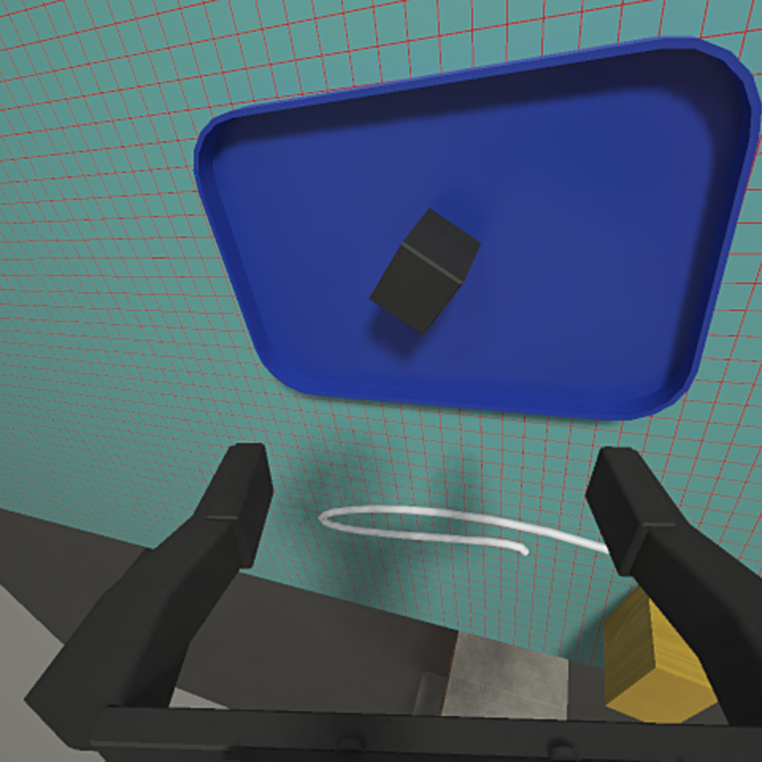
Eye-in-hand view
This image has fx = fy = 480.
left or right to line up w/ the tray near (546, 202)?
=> Pretty sure it's right.
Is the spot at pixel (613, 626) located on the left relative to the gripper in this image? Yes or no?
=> no
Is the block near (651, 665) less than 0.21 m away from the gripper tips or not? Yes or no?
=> no
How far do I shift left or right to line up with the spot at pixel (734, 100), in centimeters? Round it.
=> Best guess: 12 cm right.
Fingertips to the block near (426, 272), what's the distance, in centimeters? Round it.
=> Something like 11 cm.
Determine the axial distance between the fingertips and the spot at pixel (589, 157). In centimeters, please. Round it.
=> 13 cm ahead.
